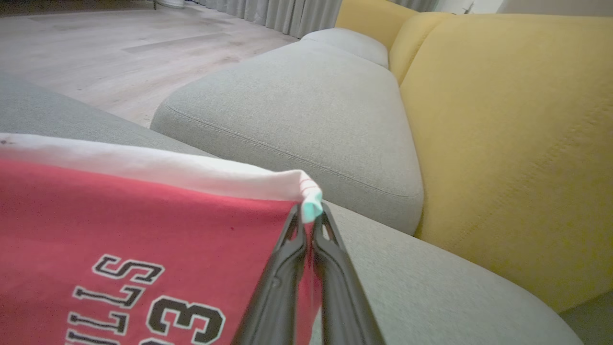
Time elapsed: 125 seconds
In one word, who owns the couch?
Unknown
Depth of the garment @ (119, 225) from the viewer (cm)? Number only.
17
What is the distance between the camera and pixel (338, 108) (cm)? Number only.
54
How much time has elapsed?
125 seconds
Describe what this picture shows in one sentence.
A dark gripper pinches the edge of a red and white garment with printed lettering on a grey couch with yellow back cushions.
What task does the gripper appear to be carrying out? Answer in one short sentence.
It seems to be picking up or folding a piece of fabric on a couch.
